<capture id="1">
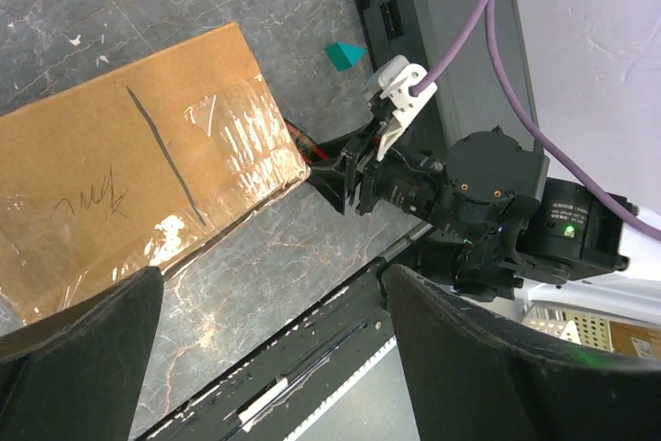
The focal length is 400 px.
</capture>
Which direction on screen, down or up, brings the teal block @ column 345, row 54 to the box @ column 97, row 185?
down

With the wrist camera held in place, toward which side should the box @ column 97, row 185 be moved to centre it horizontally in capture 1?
right

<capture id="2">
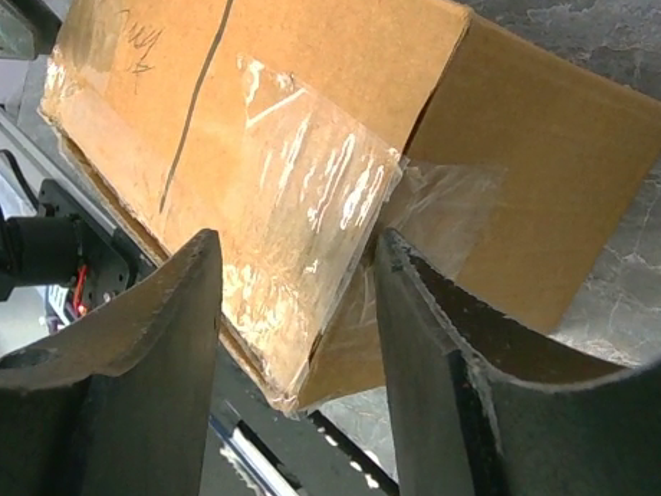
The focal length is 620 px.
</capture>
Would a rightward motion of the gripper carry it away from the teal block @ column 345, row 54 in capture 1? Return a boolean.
False

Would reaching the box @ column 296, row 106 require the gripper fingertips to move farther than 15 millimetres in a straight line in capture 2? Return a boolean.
True

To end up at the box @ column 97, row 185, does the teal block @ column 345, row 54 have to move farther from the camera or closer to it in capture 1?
closer

